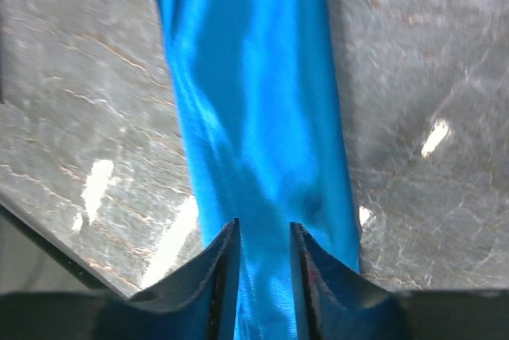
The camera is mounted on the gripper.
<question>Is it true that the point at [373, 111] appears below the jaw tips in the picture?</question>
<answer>no</answer>
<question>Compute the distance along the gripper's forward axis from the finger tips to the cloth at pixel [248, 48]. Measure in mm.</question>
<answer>61</answer>
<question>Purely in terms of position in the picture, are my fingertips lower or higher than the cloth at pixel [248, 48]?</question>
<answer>lower</answer>
